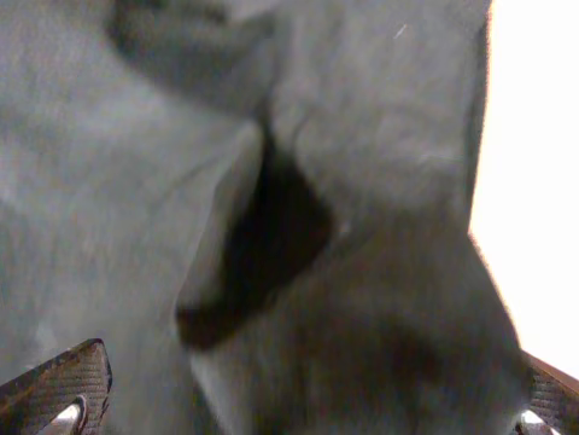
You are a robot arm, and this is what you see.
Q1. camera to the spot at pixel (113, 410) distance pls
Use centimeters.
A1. That's 21.7 centimeters.

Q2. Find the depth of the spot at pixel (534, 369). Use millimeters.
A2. Maybe 75 millimeters.

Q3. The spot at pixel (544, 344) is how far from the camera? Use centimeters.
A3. Its depth is about 22.0 centimeters.

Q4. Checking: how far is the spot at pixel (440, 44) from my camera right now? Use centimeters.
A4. Approximately 16.6 centimeters.

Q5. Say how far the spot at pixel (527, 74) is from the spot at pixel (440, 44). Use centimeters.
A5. approx 4.1 centimeters

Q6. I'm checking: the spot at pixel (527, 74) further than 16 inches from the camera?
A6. No.

